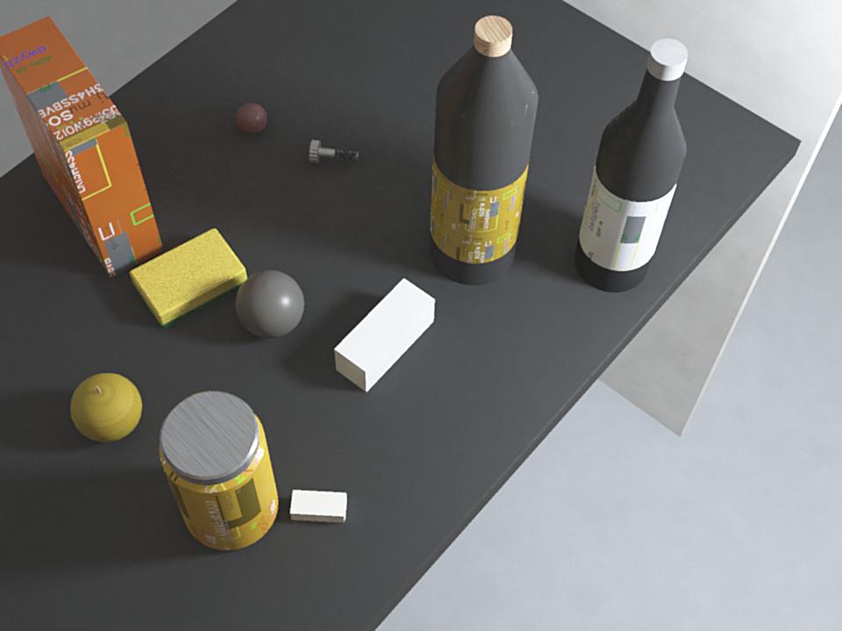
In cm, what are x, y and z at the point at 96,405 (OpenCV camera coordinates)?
(-28.8, 8.0, 105.4)

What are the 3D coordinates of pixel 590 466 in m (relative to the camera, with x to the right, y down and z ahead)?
(0.280, 0.250, 1.956)

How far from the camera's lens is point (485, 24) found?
0.958 m

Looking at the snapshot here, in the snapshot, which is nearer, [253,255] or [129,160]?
[129,160]

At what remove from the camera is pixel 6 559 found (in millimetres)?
1036

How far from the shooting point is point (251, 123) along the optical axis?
1.270m

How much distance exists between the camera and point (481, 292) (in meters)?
1.192

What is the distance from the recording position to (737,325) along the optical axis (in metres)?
2.105

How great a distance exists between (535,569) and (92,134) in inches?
43.36

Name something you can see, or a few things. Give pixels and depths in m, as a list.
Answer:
- block (318, 506): 1.052 m

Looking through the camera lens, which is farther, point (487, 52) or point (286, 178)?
point (286, 178)

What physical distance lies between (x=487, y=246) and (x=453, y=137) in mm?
154

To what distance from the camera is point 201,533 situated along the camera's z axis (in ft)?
3.332

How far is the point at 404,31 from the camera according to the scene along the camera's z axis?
1380mm

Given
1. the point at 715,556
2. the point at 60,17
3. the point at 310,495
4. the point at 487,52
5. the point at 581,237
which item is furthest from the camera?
the point at 60,17

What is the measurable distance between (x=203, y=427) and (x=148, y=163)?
43.3 cm

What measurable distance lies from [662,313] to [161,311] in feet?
2.892

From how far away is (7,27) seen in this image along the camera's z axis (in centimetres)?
245.3
